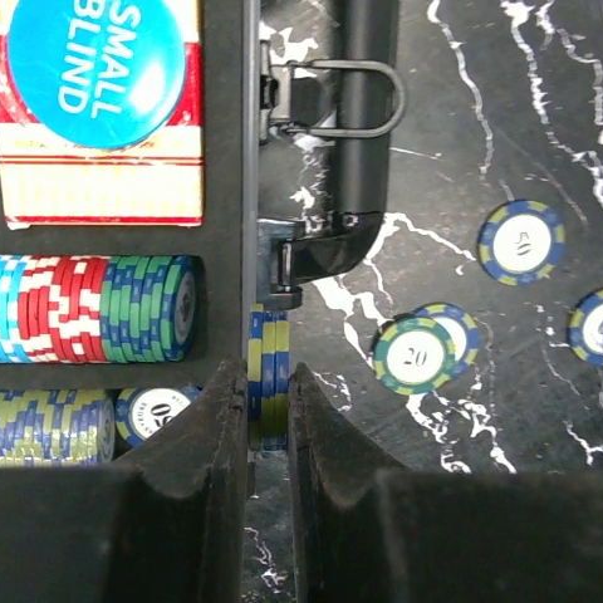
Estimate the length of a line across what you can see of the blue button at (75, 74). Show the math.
Physical size ≈ 4.9 cm
Opposite edges: (11, 74), (184, 74)
Size in pixels = 184 − 11 = 173 px
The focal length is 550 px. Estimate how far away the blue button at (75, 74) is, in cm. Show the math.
Distance from the camera = focal length × physical size ÷ size in pixels = 550 × 4.9 ÷ 173 = 15.6 cm
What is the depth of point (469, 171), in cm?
24.4
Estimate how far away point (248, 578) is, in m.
0.298
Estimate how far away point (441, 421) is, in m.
0.278
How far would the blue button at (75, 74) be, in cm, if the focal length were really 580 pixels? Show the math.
Distance from the camera = focal length × physical size ÷ size in pixels = 580 × 4.9 ÷ 173 = 16.4 cm
